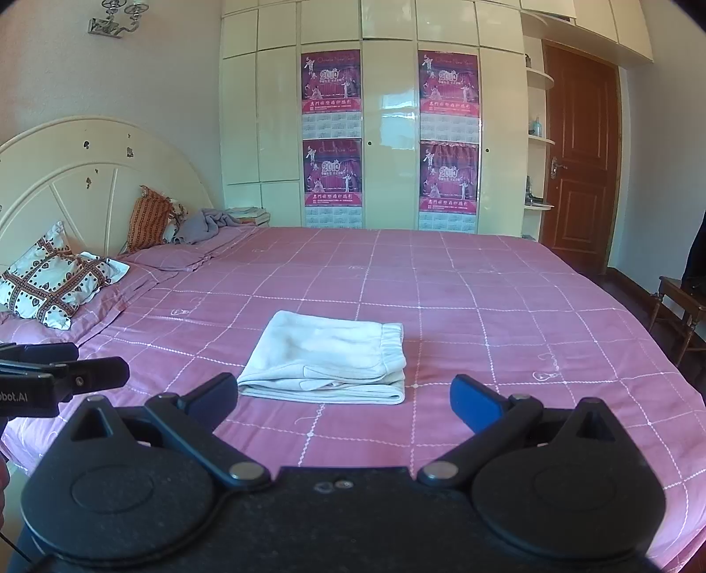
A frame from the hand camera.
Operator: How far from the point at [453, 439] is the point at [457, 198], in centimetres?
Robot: 194.2 cm
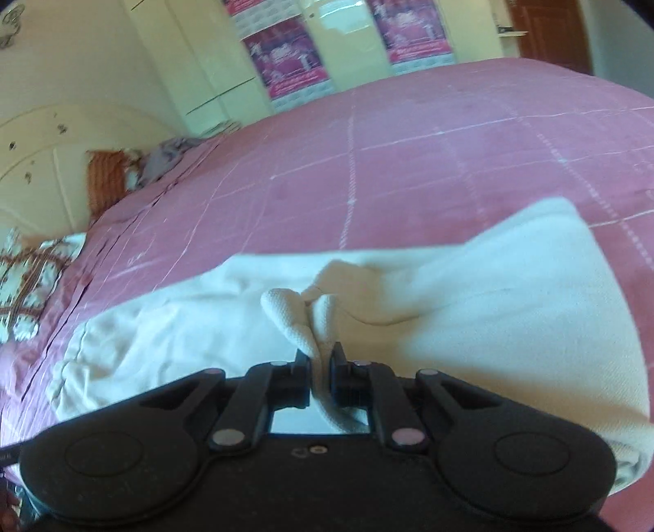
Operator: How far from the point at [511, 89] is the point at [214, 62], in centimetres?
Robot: 172.5 cm
